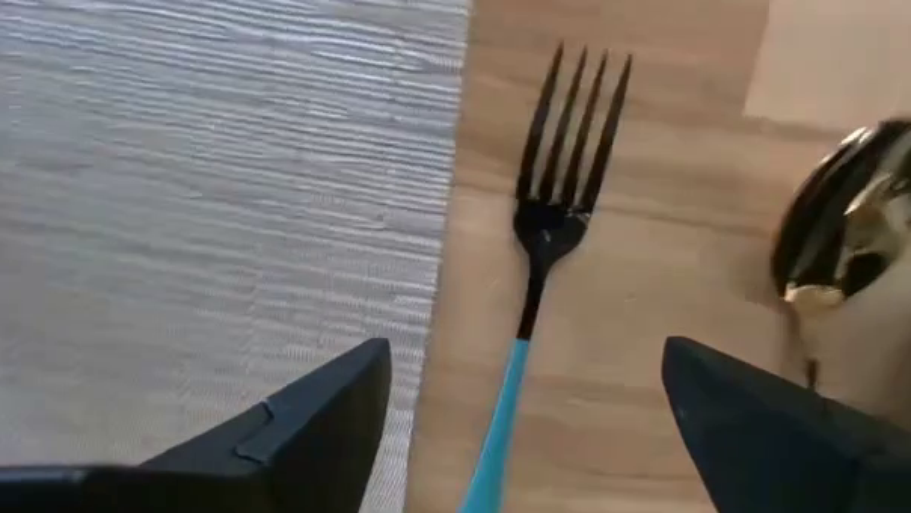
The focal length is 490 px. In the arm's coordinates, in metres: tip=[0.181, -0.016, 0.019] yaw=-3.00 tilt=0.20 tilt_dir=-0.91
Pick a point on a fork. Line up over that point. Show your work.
Fork: pixel (543, 258)
Spot straight below the gripper: (534, 313)
Gap right in the image: about 0.003 m
Gap up in the image: about 0.017 m
Image right, in the arm's axes = (cos(yaw), sin(yaw)) = (cos(-3.00), sin(-3.00)) = (-0.990, -0.141)
Image up, in the arm's axes = (-sin(yaw), cos(yaw)) = (0.141, -0.990)
Move = gap right * image right + gap up * image up = 0.003 * (-0.990, -0.141) + 0.017 * (0.141, -0.990) = (-0.001, -0.017) m
New position = tip + move = (0.181, -0.016) + (-0.001, -0.017) = (0.180, -0.033) m
Length of the move = sqrt((-0.001)^2 + (-0.017)^2) = 0.017 m
Lined up already (within 0.02 m)? 0.017 < 0.02, so yes
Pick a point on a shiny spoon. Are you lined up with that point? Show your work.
Shiny spoon: pixel (846, 211)
Spot straight below the gripper: (534, 313)
Gap right in the image: about 0.082 m
Gap up in the image: about 0.031 m
Image right, in the arm's axes = (cos(yaw), sin(yaw)) = (cos(-3.00), sin(-3.00)) = (-0.990, -0.141)
Image up, in the arm's axes = (-sin(yaw), cos(yaw)) = (0.141, -0.990)
Move = gap right * image right + gap up * image up = 0.082 * (-0.990, -0.141) + 0.031 * (0.141, -0.990) = (-0.077, -0.042) m
New position = tip + move = (0.181, -0.016) + (-0.077, -0.042) = (0.104, -0.058) m
Length of the move = sqrt((-0.077)^2 + (-0.042)^2) = 0.088 m
Lined up (within 0.02 m)? 0.088 >= 0.02, so no
